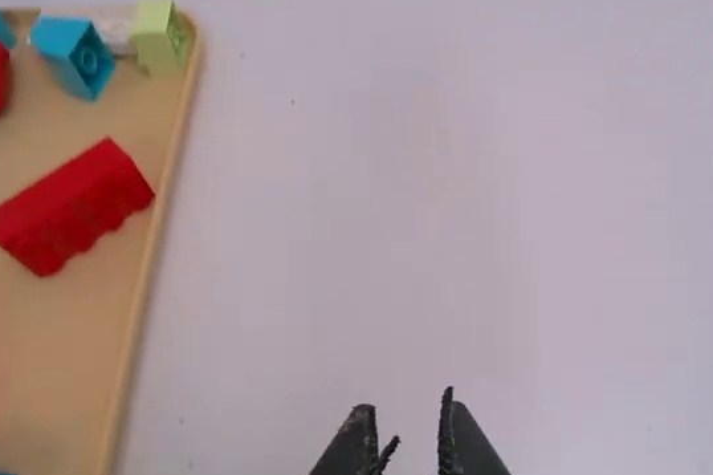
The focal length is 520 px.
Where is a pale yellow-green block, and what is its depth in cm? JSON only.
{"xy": [162, 35], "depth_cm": 28.9}
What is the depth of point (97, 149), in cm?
23.9
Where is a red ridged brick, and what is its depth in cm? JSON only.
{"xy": [66, 207], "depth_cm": 22.7}
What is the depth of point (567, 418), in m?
0.212
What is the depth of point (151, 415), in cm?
21.0
